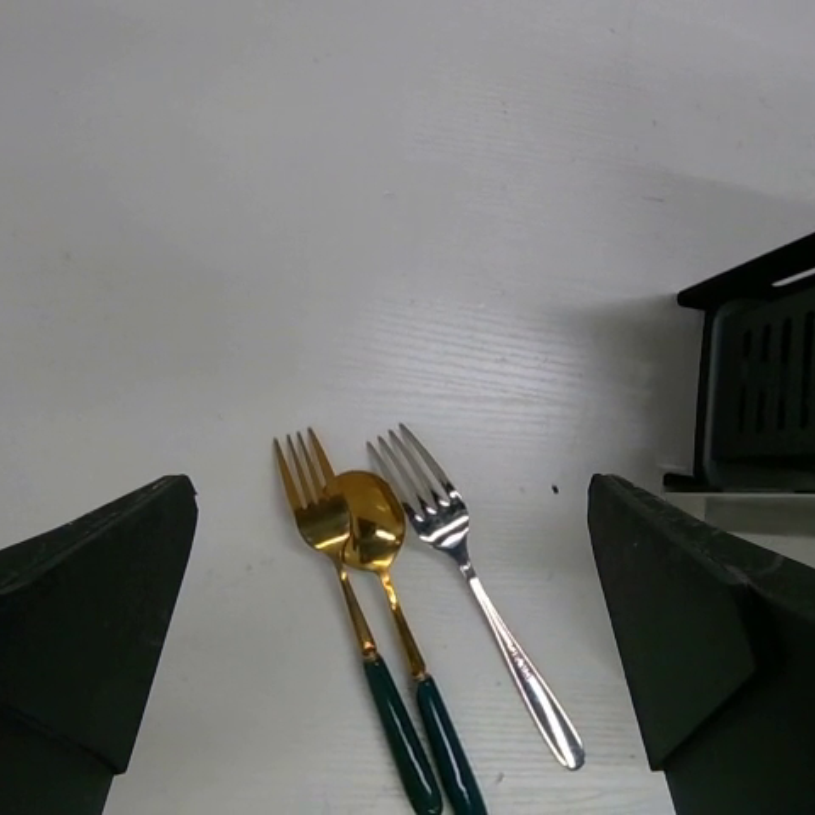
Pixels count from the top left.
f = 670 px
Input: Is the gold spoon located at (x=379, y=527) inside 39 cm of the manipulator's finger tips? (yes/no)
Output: yes
